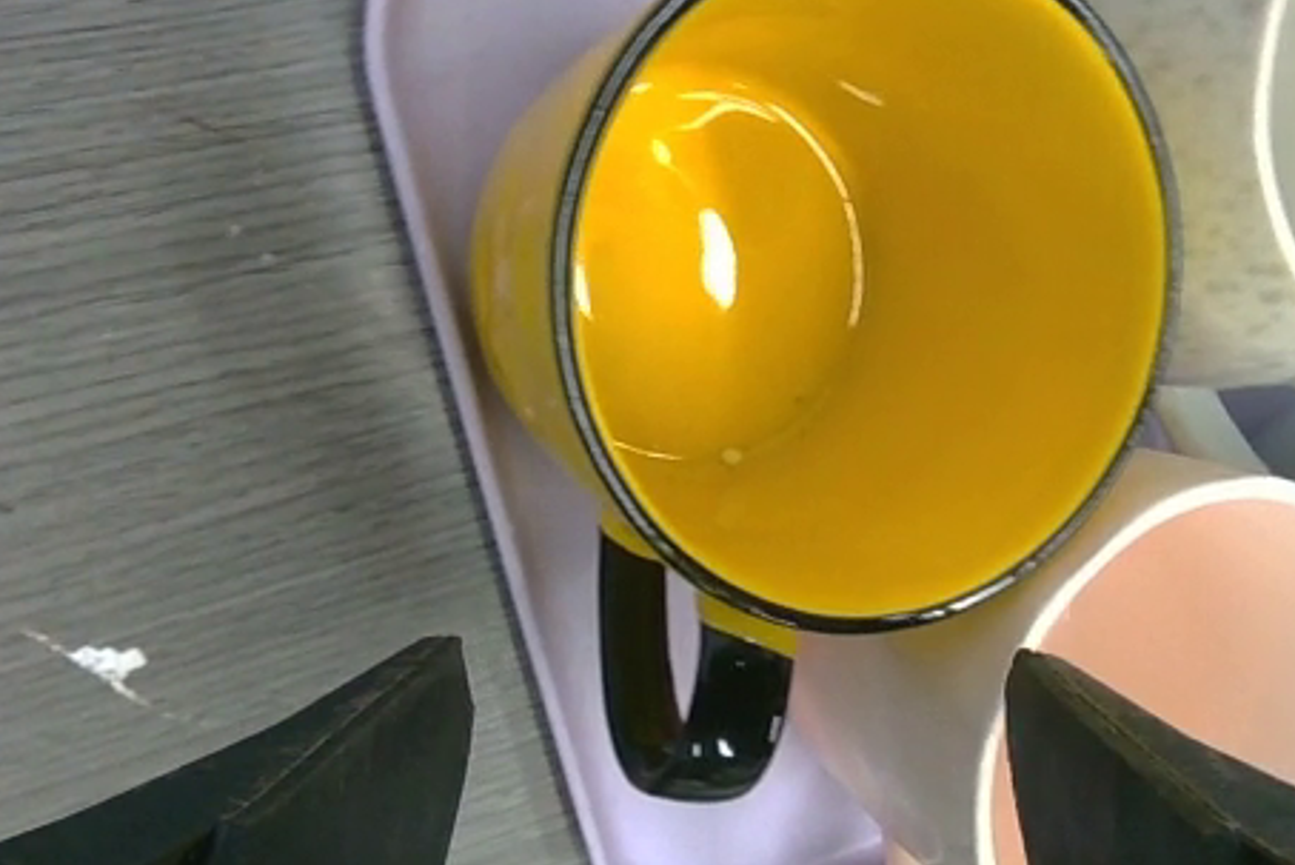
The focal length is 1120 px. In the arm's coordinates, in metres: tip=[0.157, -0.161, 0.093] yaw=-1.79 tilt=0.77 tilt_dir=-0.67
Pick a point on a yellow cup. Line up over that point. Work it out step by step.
Yellow cup: pixel (822, 249)
Going straight down, the gripper lands at: (708, 646)
Gap right in the picture: about 0.042 m
Gap up in the picture: about 0.058 m
Picture right, in the arm's axes = (cos(yaw), sin(yaw)) = (cos(-1.79), sin(-1.79)) = (-0.217, -0.976)
Picture up, in the arm's axes = (-sin(yaw), cos(yaw)) = (0.976, -0.217)
Move = gap right * picture right + gap up * picture up = 0.042 * (-0.217, -0.976) + 0.058 * (0.976, -0.217) = (0.047, -0.054) m
Target = tip + move = (0.157, -0.161) + (0.047, -0.054) = (0.204, -0.215) m
Distance to move = sqrt(0.047^2 + (-0.054)^2) = 0.072 m
Lined up to begin with (within 0.02 m)? 0.072 >= 0.02, so no
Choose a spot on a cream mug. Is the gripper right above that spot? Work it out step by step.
Cream mug: pixel (1227, 598)
Going straight down, the gripper lands at: (708, 646)
Gap right in the picture: about 0.110 m
Gap up in the picture: about -0.005 m (as if seen from straight overhead; perspective puts the point's pixel above the landing spot)
Picture right, in the arm's axes = (cos(yaw), sin(yaw)) = (cos(-1.79), sin(-1.79)) = (-0.217, -0.976)
Picture up, in the arm's axes = (-sin(yaw), cos(yaw)) = (0.976, -0.217)
Move = gap right * picture right + gap up * picture up = 0.110 * (-0.217, -0.976) + (-0.005) * (0.976, -0.217) = (-0.029, -0.106) m
Target = tip + move = (0.157, -0.161) + (-0.029, -0.106) = (0.128, -0.267) m
Distance to move = sqrt((-0.029)^2 + (-0.106)^2) = 0.110 m
Lined up (within 0.02 m)? 0.110 >= 0.02, so no
